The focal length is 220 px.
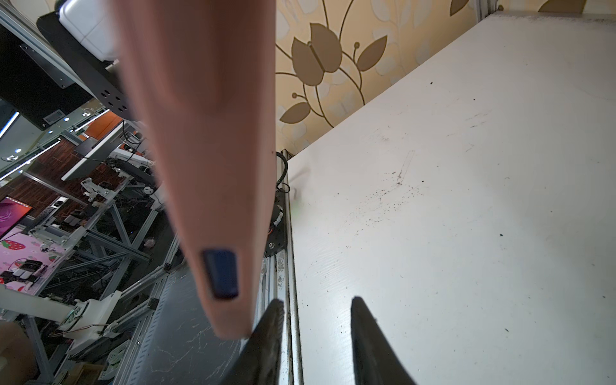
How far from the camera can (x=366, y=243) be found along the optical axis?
0.39 metres

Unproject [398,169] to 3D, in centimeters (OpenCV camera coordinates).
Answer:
(17.1, -3.5, 44.7)

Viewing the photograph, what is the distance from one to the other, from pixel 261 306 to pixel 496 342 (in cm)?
36.8

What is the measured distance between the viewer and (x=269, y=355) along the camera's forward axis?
0.07m

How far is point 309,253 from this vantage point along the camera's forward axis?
44.6 cm

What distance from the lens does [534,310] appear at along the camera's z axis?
0.23 m

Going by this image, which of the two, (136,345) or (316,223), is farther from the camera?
(136,345)

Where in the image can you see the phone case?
(206, 133)

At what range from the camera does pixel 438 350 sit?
9.92 inches

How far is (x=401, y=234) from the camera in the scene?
36.1 centimetres

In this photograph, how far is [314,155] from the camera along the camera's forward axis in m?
0.67

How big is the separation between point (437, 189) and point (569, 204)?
149 millimetres

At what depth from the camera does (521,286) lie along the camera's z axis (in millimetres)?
244

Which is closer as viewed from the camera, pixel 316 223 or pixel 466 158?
pixel 466 158

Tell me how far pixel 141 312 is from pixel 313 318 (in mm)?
630

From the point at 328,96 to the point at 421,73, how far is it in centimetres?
27.8

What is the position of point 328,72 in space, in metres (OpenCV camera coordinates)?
(0.040, -0.340, 0.677)

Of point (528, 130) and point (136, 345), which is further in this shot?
point (136, 345)
